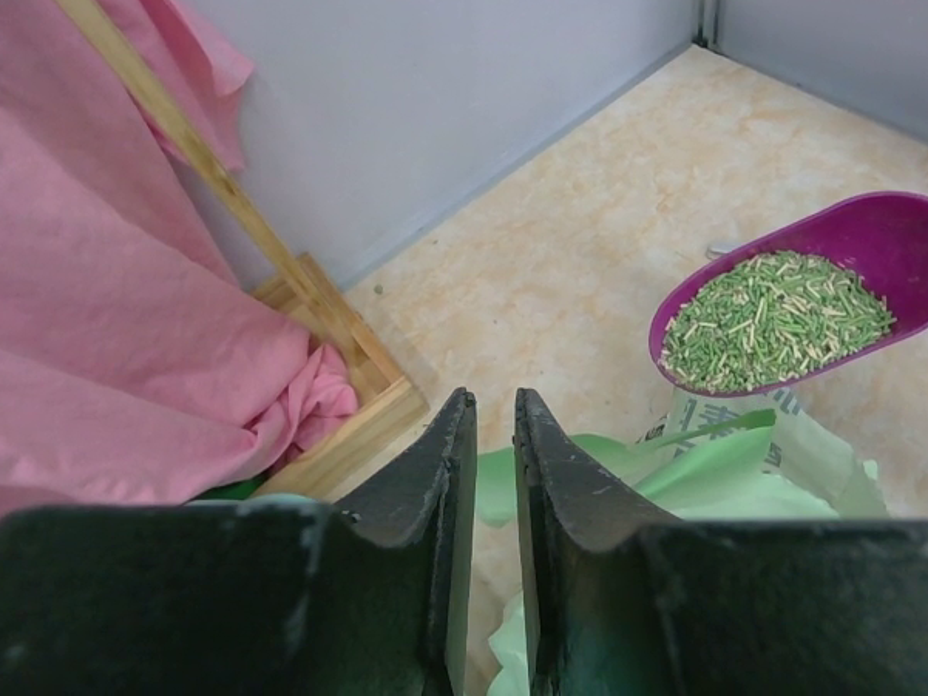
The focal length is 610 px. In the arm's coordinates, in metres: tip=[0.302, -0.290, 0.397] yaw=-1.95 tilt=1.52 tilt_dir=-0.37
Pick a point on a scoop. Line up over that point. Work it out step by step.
Scoop: pixel (911, 244)
Spot straight below the gripper: (617, 651)
Gap right in the picture ≈ 0.149 m
Gap up in the picture ≈ 0.093 m
Picture right, in the arm's axes = (cos(yaw), sin(yaw)) = (cos(-1.95), sin(-1.95)) = (-0.370, -0.929)
Picture up, in the arm's axes = (-sin(yaw), cos(yaw)) = (0.929, -0.370)
Move = gap right × picture right + gap up × picture up = 0.149 × (-0.370, -0.929) + 0.093 × (0.929, -0.370) = (0.031, -0.173) m
Target = tip + move = (0.302, -0.290) + (0.031, -0.173) = (0.333, -0.463) m
Distance to move = √(0.031² + (-0.173)²) = 0.176 m
Lined up already (within 0.02 m)? 0.176 ≥ 0.02, so no
